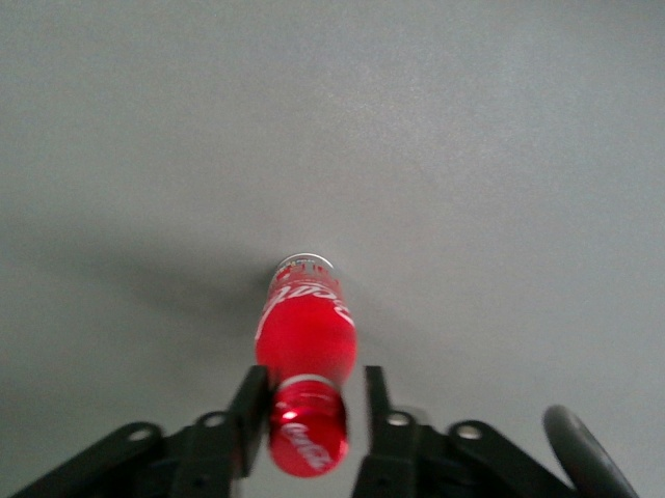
Q1. the camera and the spot at (464, 404) more than 48 centimeters apart?
A. No B. Yes
A1. A. No

Q2. Would you say the spot at (266, 61) lies more than 20 centimeters from where the camera is?
A. Yes B. No
A2. A. Yes

Q3. Distance of the spot at (426, 53) from the lens?
A. 59.5 centimeters B. 27.9 centimeters
A3. B. 27.9 centimeters

Q4. Say the depth of the spot at (319, 263).
A. 28.5 centimeters B. 19.4 centimeters
A4. A. 28.5 centimeters

Q5. Determine whether the spot at (49, 287) or the spot at (590, 475) is closer to the camera.
A. the spot at (590, 475) B. the spot at (49, 287)
A5. A. the spot at (590, 475)

